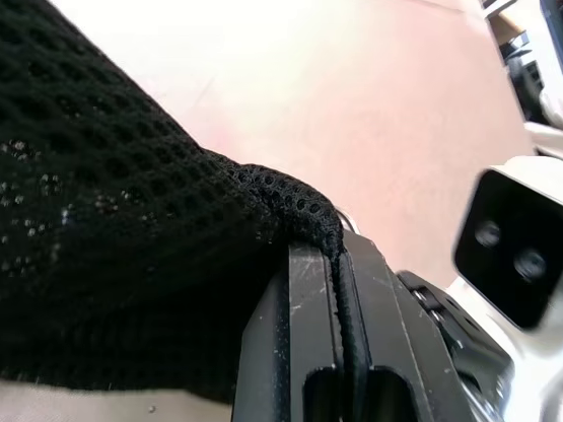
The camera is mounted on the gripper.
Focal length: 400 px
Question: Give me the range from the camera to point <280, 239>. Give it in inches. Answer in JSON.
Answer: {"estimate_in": 3.1}

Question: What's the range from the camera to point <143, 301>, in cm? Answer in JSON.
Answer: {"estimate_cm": 6.8}

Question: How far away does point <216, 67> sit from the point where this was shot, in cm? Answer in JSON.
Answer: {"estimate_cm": 19.7}

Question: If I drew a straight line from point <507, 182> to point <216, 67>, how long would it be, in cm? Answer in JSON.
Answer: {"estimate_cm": 14.1}

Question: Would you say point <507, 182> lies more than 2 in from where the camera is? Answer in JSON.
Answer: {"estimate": true}

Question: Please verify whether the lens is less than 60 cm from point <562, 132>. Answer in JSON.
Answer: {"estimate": false}

